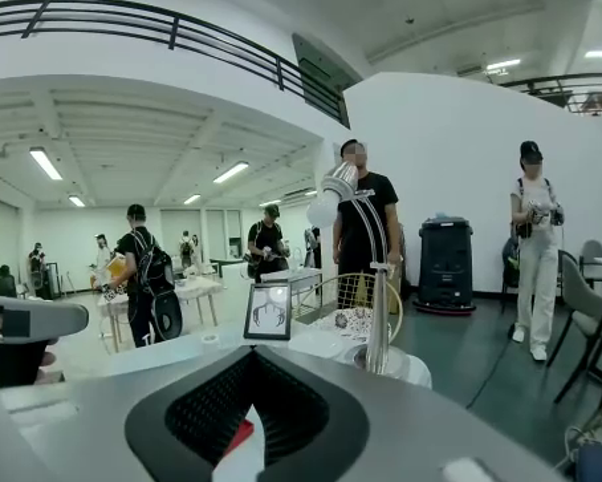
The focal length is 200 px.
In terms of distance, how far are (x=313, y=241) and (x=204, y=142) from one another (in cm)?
236.6

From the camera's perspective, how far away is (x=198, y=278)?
2.418 metres

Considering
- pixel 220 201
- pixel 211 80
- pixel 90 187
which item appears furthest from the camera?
pixel 220 201

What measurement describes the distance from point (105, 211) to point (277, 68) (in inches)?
203.05

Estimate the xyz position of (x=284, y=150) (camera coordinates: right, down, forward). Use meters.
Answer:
(-0.259, -1.634, 3.484)

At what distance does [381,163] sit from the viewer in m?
2.946

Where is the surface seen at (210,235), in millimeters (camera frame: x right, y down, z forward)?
(-2395, -157, 4956)

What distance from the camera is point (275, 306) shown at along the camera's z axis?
63.8cm

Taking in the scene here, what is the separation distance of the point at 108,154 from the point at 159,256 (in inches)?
93.45

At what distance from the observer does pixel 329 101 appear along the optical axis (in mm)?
3193

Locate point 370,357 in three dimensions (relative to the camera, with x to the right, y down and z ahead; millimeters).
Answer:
(161, 251, 403)

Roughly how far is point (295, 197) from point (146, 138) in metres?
3.801

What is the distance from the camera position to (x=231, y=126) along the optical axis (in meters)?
2.418

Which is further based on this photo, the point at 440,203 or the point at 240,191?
the point at 240,191

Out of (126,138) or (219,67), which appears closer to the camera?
(219,67)

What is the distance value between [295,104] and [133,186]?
3881 millimetres

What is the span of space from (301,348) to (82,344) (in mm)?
3037

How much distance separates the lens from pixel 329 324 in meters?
1.025

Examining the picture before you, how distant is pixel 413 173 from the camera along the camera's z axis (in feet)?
8.744

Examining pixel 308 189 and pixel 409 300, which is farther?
pixel 308 189

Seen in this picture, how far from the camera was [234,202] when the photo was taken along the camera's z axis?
204.42 inches

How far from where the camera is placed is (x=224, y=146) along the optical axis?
2928mm

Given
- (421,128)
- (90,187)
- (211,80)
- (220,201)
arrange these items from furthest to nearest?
(220,201) → (90,187) → (421,128) → (211,80)
